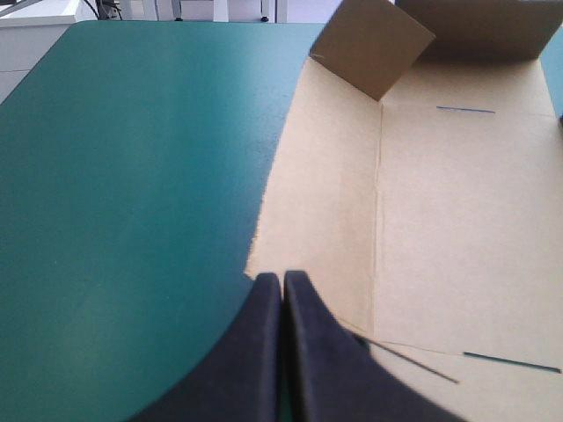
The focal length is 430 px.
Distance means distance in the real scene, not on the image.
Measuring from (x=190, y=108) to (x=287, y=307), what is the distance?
0.45 m

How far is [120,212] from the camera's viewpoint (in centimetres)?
38.1

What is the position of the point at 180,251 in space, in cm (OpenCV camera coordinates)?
(-7.7, 5.0, 34.7)

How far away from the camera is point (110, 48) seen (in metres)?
0.64

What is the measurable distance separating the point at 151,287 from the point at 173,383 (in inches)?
3.02

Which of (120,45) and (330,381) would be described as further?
(120,45)

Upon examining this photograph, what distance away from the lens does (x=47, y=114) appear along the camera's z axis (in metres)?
0.50

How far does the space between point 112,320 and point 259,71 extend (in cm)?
39.4

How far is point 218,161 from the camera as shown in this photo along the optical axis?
43.9cm

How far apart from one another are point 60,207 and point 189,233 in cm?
12.0

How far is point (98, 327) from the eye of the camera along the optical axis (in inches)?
11.68

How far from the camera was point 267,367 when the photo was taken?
0.07 meters

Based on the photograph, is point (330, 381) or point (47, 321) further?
point (47, 321)

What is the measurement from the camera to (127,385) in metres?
0.27

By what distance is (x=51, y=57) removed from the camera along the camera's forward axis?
2.005 ft

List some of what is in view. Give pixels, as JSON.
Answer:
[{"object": "box", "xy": [456, 202]}]

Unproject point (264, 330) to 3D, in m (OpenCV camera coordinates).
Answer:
(-0.003, 0.028, 0.086)

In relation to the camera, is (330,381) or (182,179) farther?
(182,179)
